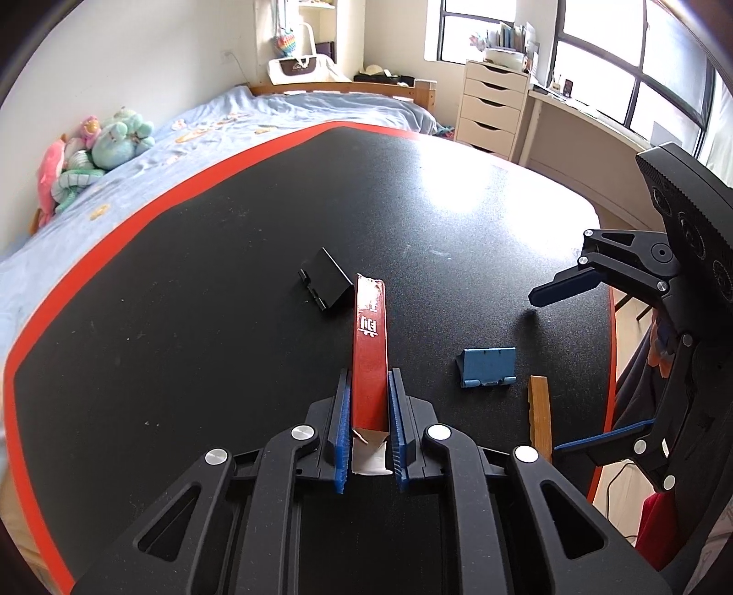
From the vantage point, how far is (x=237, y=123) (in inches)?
30.88

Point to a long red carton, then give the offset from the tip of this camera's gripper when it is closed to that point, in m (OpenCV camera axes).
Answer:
(369, 347), offset (0.000, -0.019, -0.012)

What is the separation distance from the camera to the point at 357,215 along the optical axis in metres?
0.24

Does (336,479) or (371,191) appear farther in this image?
(371,191)

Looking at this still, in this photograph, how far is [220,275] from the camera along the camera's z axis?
0.19 meters

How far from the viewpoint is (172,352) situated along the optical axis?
14.9 cm

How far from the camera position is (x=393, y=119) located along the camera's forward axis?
2.313 ft

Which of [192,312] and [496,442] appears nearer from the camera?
[496,442]

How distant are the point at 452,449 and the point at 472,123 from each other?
5.373 ft

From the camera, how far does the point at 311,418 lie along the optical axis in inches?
3.54

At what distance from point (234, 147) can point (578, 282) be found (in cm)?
75.6

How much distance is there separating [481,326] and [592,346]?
94 mm

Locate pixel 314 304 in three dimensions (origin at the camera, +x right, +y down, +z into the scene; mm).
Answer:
(-35, -4, 177)

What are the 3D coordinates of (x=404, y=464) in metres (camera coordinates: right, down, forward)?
(0.010, 0.044, 0.071)

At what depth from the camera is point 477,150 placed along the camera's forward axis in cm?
38.1

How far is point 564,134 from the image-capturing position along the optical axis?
4.260 feet

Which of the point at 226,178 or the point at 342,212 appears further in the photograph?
the point at 226,178

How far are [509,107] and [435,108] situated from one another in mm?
868
